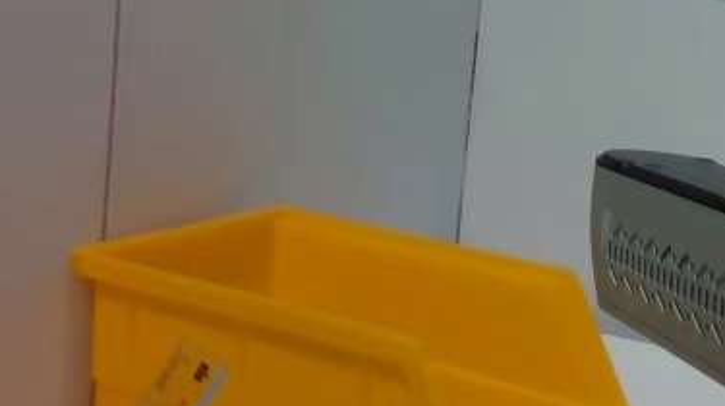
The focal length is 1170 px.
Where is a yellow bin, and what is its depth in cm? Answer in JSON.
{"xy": [422, 387], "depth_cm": 43.7}
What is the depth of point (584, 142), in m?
0.877
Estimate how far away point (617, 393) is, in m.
0.543
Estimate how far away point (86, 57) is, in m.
0.511
